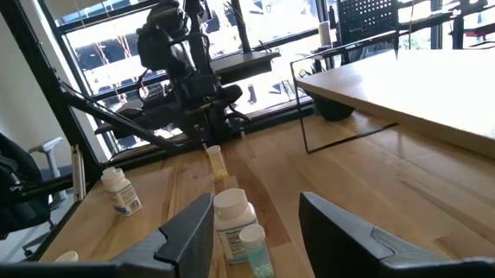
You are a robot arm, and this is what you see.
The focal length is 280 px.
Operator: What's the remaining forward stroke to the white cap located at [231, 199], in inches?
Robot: approximately 7.3 inches
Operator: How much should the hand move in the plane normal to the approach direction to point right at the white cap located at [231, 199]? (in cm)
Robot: left 1.3 centimetres; down 10.2 centimetres
